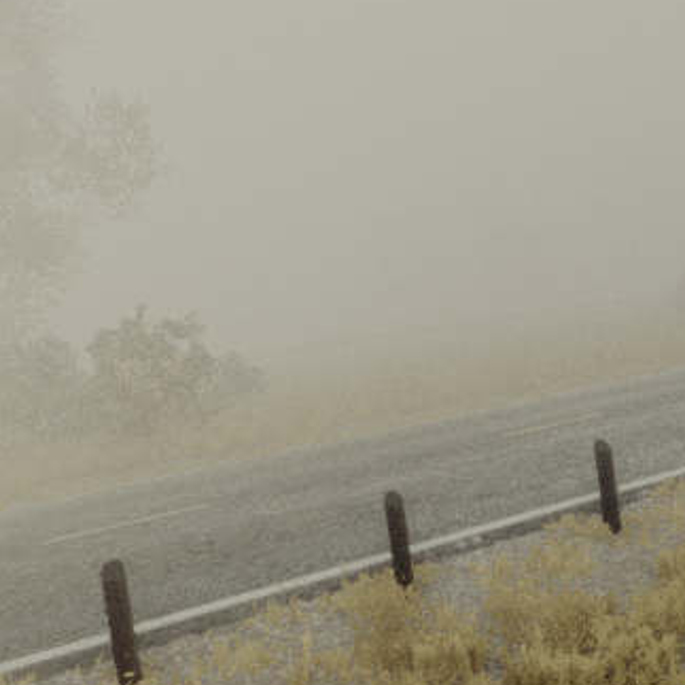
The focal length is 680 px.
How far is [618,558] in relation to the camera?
6.73 metres

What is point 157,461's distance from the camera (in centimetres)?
1618

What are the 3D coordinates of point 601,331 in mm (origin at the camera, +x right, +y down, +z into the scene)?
(12268, -440, 30687)

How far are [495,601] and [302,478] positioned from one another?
6139mm

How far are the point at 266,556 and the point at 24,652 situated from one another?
2485mm

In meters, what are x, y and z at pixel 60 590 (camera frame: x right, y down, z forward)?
(-3.09, 2.79, 8.03)

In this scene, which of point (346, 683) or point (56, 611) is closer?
point (346, 683)

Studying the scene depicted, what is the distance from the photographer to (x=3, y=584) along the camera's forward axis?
8508mm

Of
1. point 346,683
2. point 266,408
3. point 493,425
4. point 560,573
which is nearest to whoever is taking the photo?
point 346,683

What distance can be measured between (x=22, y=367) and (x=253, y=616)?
1545 cm

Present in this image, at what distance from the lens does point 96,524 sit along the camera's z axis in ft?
34.4

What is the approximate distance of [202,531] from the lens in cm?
929

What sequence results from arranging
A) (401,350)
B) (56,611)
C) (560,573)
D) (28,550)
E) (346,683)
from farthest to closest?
(401,350) > (28,550) > (56,611) > (560,573) > (346,683)

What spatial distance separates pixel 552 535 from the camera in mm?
7268

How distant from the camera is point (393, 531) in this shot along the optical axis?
21.7 feet

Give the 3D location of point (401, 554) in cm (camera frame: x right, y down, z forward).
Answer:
(61, 209, 662)

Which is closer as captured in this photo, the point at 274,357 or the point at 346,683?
the point at 346,683

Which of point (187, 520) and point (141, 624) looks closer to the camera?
point (141, 624)

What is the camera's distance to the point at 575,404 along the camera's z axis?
14.2m

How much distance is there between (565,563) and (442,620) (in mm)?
1569

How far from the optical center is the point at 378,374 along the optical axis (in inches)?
1050

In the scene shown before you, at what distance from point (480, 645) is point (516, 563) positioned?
1660 millimetres
